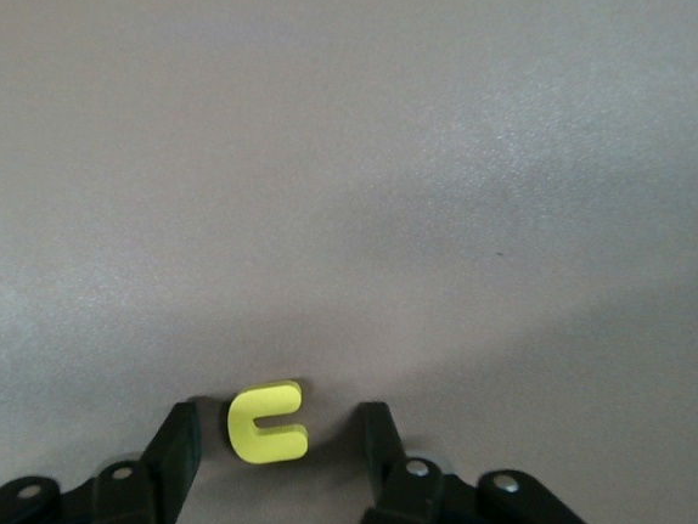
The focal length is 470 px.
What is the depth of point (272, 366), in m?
0.157
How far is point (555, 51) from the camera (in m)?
0.158
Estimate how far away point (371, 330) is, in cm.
15.6
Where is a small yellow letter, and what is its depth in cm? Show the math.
Position in the image: (255, 444)
Endpoints: (261, 384), (272, 462)
Span in pixels = √((272 - 261)² + (462 - 384)²) = 79 px
True span ≈ 2.5 cm
Distance = focal length · true span / span in pixels = 470 · 2.5 / 79 = 14.9 cm
